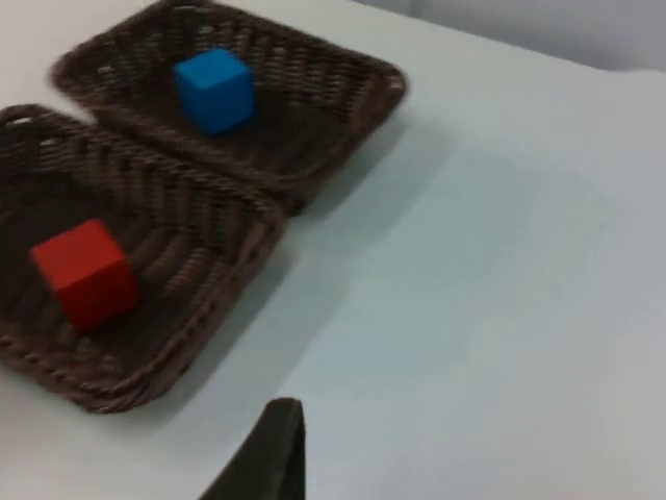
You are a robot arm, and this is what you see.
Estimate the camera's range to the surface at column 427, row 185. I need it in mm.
572 mm.

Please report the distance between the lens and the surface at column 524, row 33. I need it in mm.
Depth: 746 mm.

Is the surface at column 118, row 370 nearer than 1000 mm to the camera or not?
Yes

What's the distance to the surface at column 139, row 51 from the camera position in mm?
Roughly 637 mm from the viewpoint.

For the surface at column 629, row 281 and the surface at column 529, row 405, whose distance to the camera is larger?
The surface at column 629, row 281, by depth.

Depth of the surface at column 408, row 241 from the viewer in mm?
Roughly 527 mm.

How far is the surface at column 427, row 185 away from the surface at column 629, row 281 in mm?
Close to 184 mm.

